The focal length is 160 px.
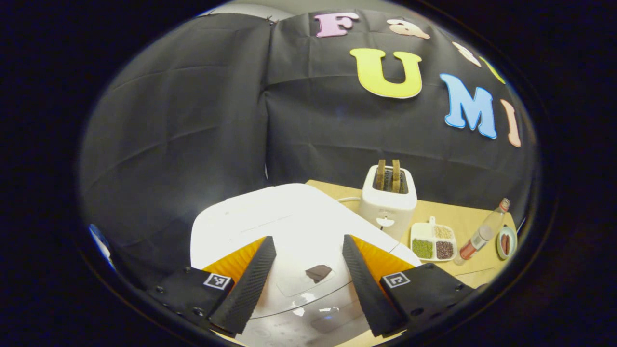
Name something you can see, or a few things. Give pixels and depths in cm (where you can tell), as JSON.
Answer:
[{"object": "white toaster", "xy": [388, 200], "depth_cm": 29.2}, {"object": "clear bottle", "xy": [482, 233]}, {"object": "plate", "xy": [506, 243]}, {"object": "white rice cooker", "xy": [294, 217]}]

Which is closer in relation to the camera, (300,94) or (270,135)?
(300,94)

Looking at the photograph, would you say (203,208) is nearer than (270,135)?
Yes

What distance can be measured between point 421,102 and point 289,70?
69.7 cm

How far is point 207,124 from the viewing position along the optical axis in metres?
0.59

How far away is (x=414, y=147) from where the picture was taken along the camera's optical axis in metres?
0.56

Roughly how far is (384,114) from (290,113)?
18.73 inches

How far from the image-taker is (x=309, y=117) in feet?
2.38

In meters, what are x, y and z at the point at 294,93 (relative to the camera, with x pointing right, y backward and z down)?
(-0.076, -0.707, -0.501)

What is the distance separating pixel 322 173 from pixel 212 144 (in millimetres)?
607

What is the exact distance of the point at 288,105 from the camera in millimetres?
748

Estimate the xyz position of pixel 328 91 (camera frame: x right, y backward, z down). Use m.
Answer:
(0.098, -0.630, -0.462)

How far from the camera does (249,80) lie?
2.214 ft

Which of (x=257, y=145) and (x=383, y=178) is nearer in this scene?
(x=383, y=178)

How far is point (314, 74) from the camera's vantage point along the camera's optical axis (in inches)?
24.52

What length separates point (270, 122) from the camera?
0.84 metres

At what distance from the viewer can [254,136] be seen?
0.81 m

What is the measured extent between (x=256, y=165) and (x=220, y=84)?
575mm
